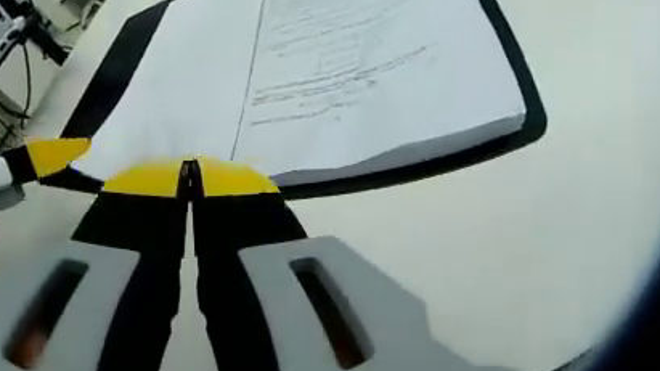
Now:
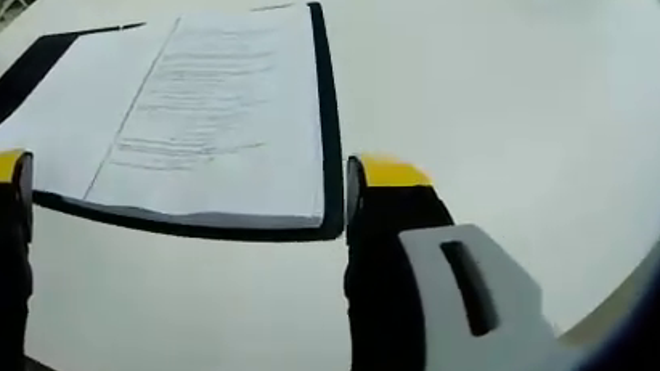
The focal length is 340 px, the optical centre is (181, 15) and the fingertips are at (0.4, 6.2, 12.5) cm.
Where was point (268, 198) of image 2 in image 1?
[461, 107]
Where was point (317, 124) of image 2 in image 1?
[476, 3]
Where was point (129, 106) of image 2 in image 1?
[251, 54]
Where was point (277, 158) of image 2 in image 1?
[449, 56]
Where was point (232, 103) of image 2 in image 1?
[370, 13]
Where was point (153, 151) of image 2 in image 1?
[297, 95]
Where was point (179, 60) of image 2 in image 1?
out of view
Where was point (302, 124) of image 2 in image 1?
[461, 8]
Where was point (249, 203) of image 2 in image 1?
[439, 122]
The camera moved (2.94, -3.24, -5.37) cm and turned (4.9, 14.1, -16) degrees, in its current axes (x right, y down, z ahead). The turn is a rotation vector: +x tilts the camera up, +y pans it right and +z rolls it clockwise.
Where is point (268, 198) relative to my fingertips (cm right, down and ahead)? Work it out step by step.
Same point in image 1: (461, 107)
Lens distortion: too large to triangulate
Depth ≈ 20.4 cm
Right of the camera ≈ 6.0 cm
Down from the camera ≈ 12.6 cm
From the fingertips = (right, down, depth) − fingertips = (6.0, 12.6, 20.4) − (0.4, 6.2, 12.5) = (5.6, 6.4, 7.9) cm
Between the fingers? no
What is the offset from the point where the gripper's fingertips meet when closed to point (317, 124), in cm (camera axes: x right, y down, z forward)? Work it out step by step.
Same point in image 1: (476, 3)
Lens distortion: too large to triangulate
Depth ≈ 25.0 cm
Right of the camera ≈ 11.0 cm
Down from the camera ≈ 8.9 cm
From the fingertips = (right, down, depth) − fingertips = (11.0, 8.9, 25.0) − (0.4, 6.2, 12.5) = (10.6, 2.7, 12.5) cm
Between the fingers? no
